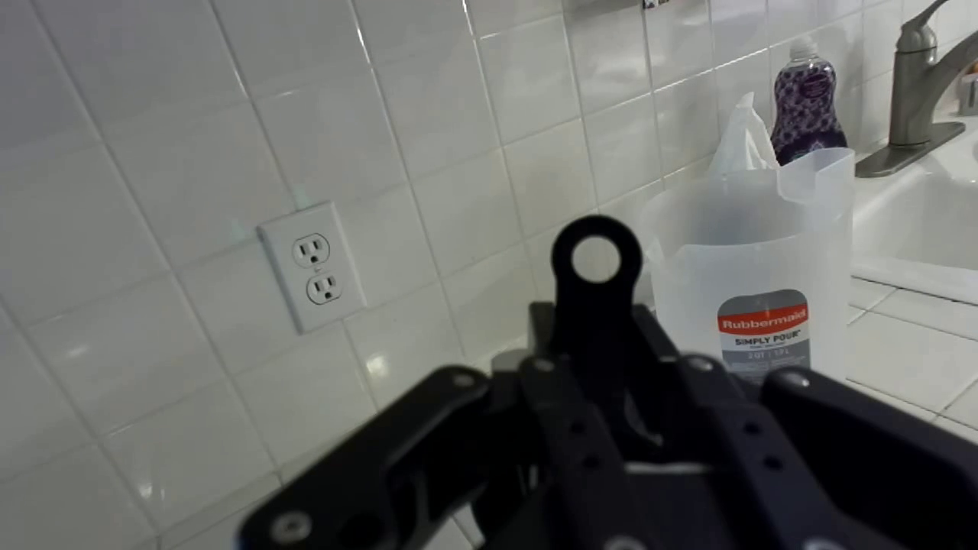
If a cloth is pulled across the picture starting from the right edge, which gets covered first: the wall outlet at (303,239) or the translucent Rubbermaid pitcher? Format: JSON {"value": "the translucent Rubbermaid pitcher"}
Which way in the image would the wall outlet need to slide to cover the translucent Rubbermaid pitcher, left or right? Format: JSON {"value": "right"}
